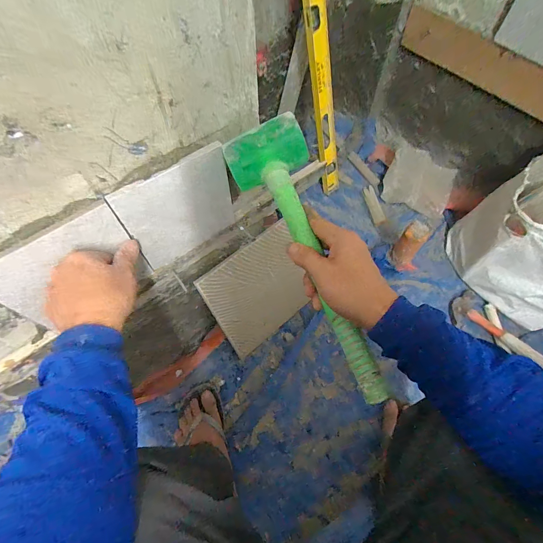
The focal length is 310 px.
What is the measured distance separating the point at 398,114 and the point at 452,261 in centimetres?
61.1

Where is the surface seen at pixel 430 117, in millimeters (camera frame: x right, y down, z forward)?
(564, -538, 1114)

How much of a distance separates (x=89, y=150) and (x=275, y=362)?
624mm

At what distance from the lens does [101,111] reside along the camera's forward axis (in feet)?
0.999

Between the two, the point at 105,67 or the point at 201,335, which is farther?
the point at 201,335

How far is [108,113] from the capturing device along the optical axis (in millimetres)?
309

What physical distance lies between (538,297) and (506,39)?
0.677 metres

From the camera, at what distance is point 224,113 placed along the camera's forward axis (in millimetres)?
392

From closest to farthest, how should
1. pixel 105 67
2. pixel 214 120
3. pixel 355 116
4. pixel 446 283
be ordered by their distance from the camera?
pixel 105 67, pixel 214 120, pixel 446 283, pixel 355 116

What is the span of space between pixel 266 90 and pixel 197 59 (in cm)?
82.2

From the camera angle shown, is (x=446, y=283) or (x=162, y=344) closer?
(x=162, y=344)

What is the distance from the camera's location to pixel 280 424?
0.729 metres

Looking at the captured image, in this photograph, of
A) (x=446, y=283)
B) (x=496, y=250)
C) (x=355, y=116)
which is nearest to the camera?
(x=496, y=250)

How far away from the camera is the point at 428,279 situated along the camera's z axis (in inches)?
36.65

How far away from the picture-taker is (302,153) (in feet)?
3.655

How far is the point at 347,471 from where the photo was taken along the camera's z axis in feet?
2.192

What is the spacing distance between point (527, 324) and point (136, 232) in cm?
102.0

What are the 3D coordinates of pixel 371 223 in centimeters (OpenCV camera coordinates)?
(33.6, -15.6, 103.1)

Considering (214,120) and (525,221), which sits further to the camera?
(525,221)

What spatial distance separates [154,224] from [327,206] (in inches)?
30.16

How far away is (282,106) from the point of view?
1.064 metres

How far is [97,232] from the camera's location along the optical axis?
364 millimetres

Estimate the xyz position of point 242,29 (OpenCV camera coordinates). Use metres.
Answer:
(-0.028, -0.249, 0.343)
